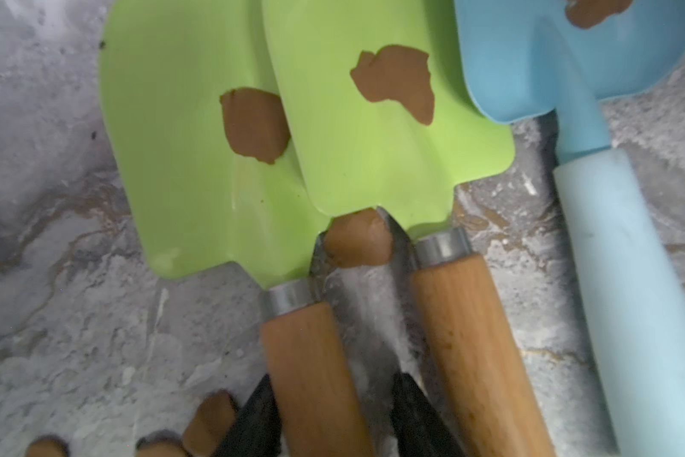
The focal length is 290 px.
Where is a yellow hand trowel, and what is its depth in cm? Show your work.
Position in the image: (218, 206)
Edges: (156, 272), (329, 219)
Size in pixels = sqrt((329 - 156)^2 + (272 - 219)^2) = 181 px
Real size ≈ 5.3 cm
Depth = focal length * real size / size in pixels = 290 * 5.3 / 181 = 8.5 cm
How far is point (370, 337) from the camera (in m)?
0.098
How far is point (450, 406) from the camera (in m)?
0.080
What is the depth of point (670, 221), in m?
0.098
